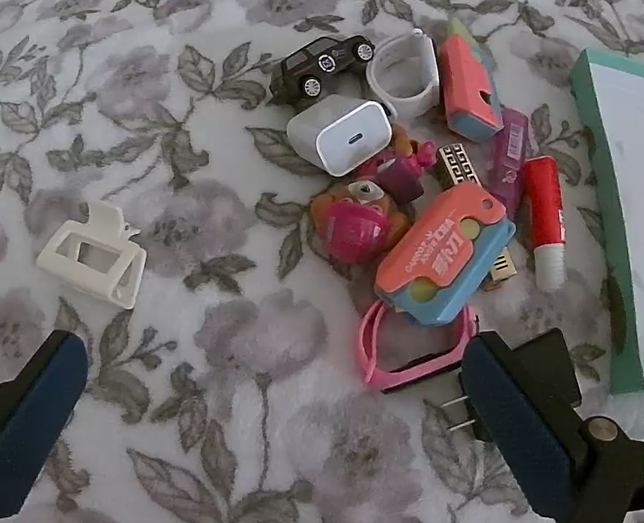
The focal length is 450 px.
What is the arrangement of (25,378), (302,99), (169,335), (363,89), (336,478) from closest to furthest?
(25,378) → (336,478) → (169,335) → (302,99) → (363,89)

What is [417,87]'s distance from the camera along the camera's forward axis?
252 millimetres

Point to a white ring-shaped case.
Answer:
[406,74]

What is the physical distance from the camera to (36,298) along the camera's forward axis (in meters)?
0.220

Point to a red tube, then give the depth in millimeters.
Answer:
(543, 221), 220 millimeters

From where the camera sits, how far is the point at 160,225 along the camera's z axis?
0.775 feet

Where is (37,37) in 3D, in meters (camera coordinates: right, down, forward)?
(-0.245, -0.190, 0.290)

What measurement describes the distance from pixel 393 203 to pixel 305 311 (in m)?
0.069

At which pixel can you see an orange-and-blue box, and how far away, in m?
[444, 255], 0.194 m

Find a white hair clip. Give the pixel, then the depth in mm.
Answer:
[92, 255], 226 mm

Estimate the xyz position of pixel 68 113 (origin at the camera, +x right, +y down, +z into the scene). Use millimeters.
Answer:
(-177, -101, 261)

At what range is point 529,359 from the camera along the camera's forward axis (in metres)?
0.186

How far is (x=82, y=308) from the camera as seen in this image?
0.720 ft

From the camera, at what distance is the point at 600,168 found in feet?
0.775

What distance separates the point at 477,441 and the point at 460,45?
0.230 metres

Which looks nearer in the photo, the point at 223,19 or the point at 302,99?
the point at 302,99

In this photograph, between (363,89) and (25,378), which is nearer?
(25,378)

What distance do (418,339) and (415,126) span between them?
0.127m

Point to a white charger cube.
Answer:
(340,136)

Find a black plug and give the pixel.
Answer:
(538, 365)

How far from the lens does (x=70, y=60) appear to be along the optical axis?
277mm

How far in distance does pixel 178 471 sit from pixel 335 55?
0.244 m

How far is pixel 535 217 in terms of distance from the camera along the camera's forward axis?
0.225 metres
